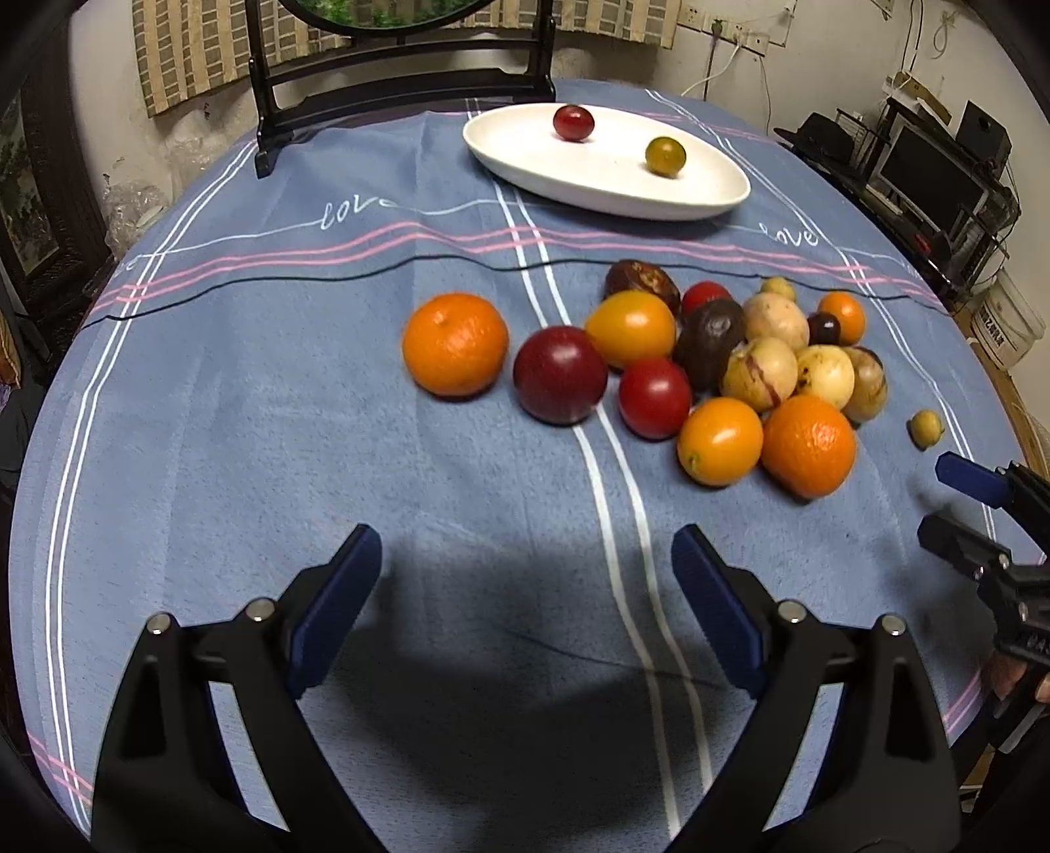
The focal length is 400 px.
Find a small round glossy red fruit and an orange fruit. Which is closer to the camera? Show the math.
Small round glossy red fruit: pixel (574, 123), depth ≈ 31.6 cm
Orange fruit: pixel (453, 342), depth ≈ 15.1 cm
Compare the depths: 15.1 < 31.6
Answer: orange fruit
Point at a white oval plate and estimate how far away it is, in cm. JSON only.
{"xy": [603, 173], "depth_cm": 29.8}
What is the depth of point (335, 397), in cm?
16.5
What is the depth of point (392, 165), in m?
0.287
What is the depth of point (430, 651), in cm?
11.3
